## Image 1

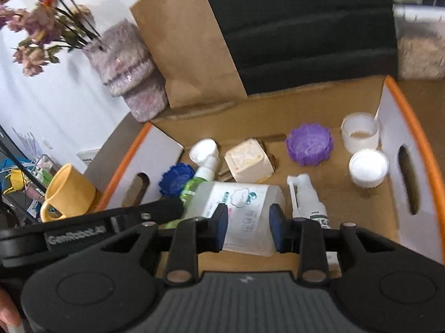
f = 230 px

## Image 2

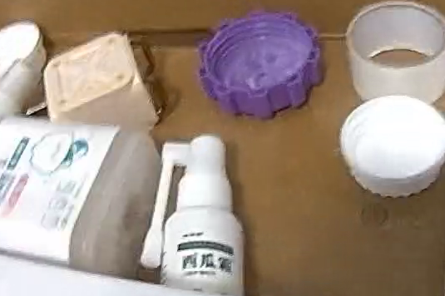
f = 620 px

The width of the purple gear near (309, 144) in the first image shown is 54 millimeters.
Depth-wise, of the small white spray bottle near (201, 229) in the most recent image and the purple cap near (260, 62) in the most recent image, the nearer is the small white spray bottle.
